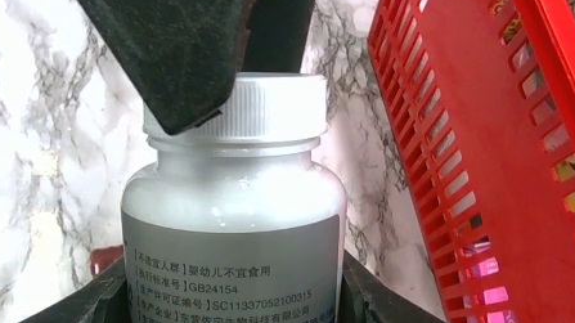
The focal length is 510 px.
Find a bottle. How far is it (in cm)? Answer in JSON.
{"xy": [234, 220], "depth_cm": 9.2}
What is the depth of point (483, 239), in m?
0.333
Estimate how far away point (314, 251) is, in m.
0.099
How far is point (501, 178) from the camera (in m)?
0.290
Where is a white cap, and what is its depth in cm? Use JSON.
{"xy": [272, 107], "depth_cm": 9.3}
